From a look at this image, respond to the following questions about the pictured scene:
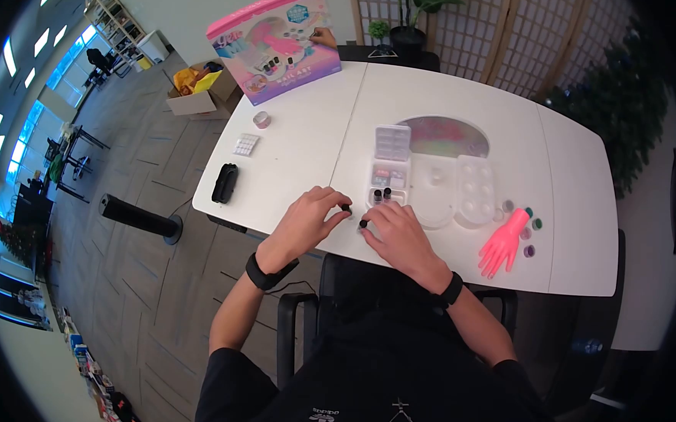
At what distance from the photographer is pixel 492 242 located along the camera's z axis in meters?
0.44

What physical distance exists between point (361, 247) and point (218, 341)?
35.0 cm

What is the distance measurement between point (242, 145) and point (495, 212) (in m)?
0.69

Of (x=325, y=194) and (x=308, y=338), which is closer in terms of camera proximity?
(x=325, y=194)

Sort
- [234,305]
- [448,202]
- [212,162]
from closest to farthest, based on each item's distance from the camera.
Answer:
[234,305], [448,202], [212,162]

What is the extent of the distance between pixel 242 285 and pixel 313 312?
0.41 meters

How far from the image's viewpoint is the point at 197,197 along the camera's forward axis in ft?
2.01

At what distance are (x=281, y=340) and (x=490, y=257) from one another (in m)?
0.52

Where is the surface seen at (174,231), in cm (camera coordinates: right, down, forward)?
(-126.7, 17.2, 151.0)

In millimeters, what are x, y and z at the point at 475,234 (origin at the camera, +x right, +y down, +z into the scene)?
(303, 54, 453)

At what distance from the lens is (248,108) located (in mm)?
677

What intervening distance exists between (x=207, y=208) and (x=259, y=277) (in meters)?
0.37

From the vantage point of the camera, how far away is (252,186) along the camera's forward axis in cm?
60.0

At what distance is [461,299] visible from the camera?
34.7 centimetres

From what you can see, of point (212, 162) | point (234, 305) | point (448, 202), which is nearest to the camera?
point (234, 305)

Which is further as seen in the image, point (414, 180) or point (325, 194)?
point (414, 180)

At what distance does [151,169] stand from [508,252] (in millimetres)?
2755

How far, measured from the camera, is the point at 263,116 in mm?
625

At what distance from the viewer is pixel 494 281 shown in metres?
0.41

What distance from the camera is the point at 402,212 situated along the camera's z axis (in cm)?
39.5

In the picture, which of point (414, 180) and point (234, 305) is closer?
point (234, 305)

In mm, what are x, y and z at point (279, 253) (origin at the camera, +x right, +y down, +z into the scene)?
(-90, 66, 350)

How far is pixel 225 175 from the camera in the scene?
0.60 metres
